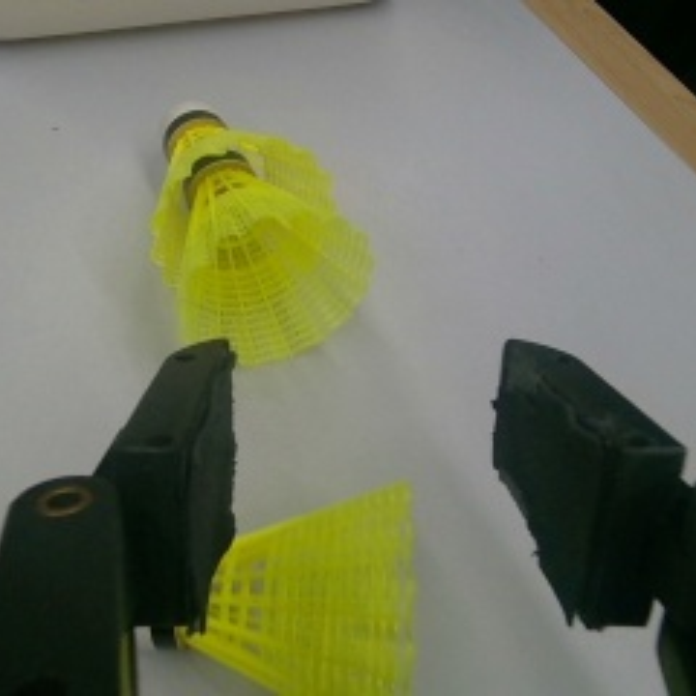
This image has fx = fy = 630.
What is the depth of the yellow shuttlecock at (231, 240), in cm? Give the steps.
True size ≈ 8.0 cm
Opposite edges: (156, 212), (365, 290)
Size in the image = sqrt((365 - 156)^2 + (290 - 212)^2) = 223 px
Depth = focal length * true size / size in the image = 630 * 8.0 / 223 = 22.6 cm
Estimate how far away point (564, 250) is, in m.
0.28
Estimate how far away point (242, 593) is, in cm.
16.6
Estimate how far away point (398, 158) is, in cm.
28.8
